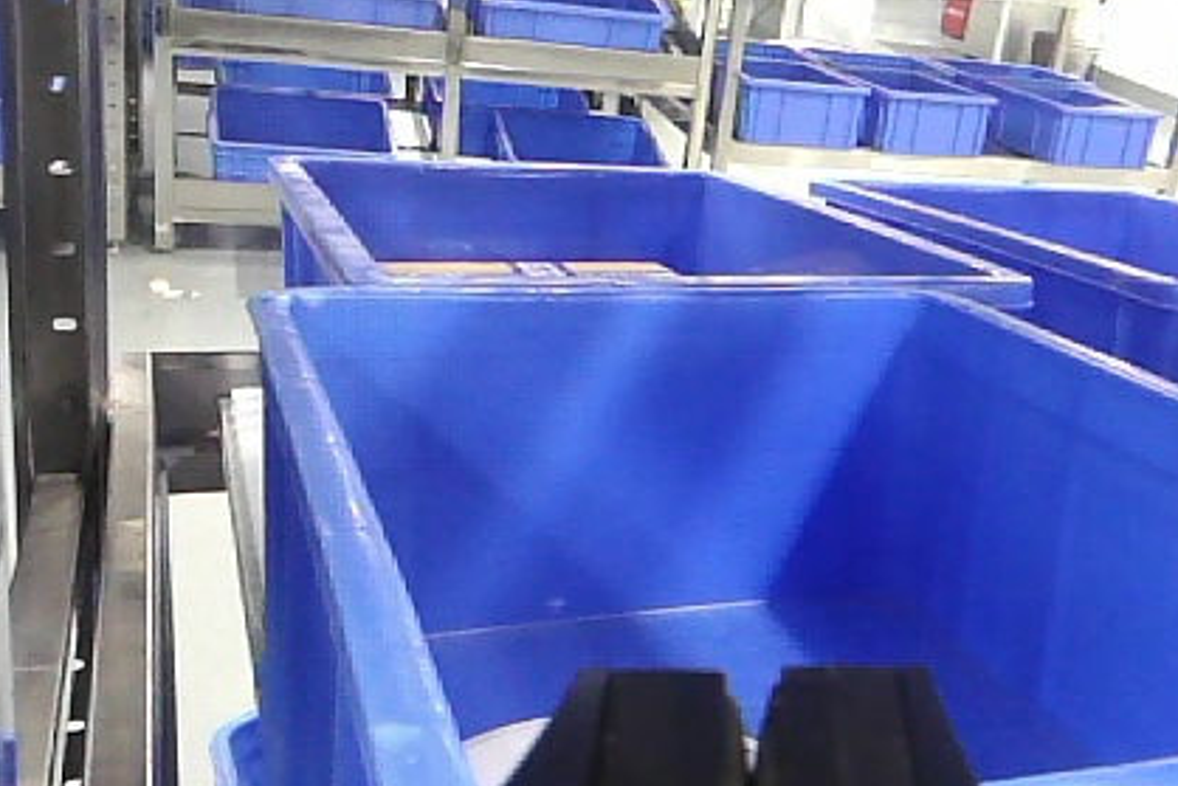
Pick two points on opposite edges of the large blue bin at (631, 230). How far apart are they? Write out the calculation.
Real span ≈ 37.2 cm
Edge pixels: (284, 219), (926, 240)
Span in the image = √((926 - 284)² + (240 - 219)²) = 642 px
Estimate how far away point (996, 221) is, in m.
1.187
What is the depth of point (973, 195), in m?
1.174
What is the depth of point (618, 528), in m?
0.639
